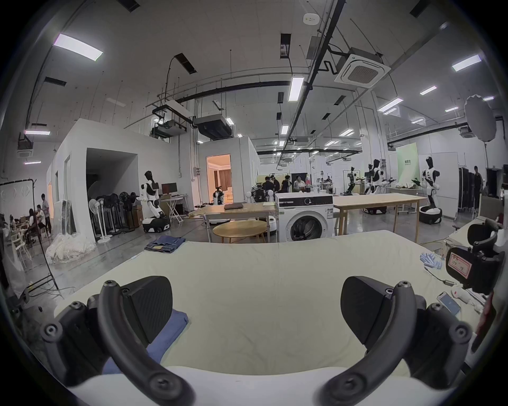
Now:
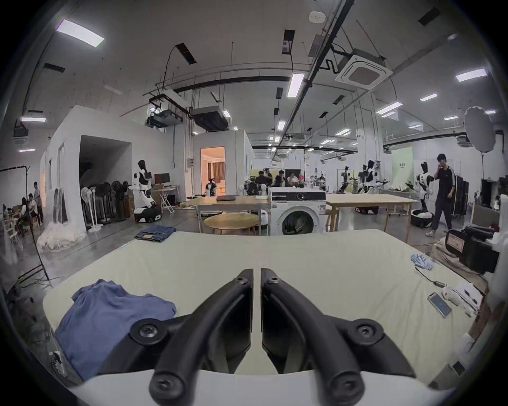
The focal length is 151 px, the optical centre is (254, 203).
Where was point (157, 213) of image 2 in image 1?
[166, 223]
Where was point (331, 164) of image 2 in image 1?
[336, 166]
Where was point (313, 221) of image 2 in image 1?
[321, 226]
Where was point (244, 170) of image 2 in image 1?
[250, 176]
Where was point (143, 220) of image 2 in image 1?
[152, 230]
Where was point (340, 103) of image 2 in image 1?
[342, 104]
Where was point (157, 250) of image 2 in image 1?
[167, 261]
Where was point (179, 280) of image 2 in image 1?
[190, 290]
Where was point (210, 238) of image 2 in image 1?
[219, 247]
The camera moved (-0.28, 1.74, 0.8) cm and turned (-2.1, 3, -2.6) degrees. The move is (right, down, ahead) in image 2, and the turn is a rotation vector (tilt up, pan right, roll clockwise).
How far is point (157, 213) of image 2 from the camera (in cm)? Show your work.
In image 1: (166, 223)
Lens distortion: too large to triangulate
Depth by eye ~ 322.8 cm
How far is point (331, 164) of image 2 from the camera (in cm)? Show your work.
In image 1: (336, 166)
Lens distortion: too large to triangulate
Depth by eye ~ 703.8 cm
